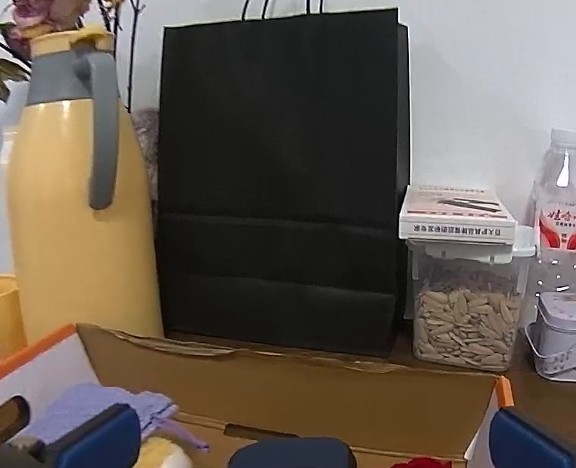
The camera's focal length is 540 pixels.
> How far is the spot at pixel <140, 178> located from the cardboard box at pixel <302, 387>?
Straight line: 23.9 cm.
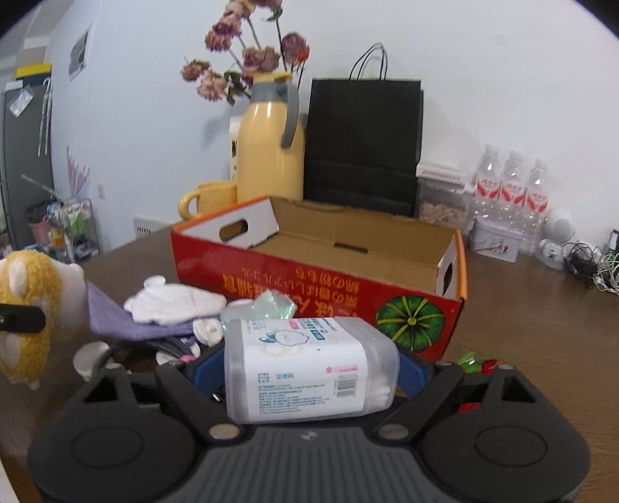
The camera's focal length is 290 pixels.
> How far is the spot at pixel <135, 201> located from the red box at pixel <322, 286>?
Straight line: 127.2 cm.
